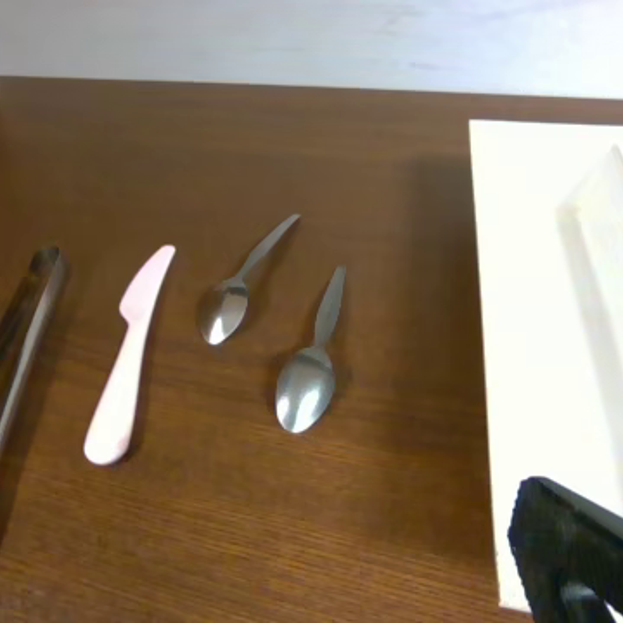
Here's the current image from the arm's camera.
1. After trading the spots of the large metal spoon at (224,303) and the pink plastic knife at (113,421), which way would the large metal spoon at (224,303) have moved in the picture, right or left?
Left
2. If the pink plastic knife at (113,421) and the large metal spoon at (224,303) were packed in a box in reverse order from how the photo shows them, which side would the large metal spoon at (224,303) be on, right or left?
Left
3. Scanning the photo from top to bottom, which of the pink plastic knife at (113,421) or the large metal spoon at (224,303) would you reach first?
The large metal spoon
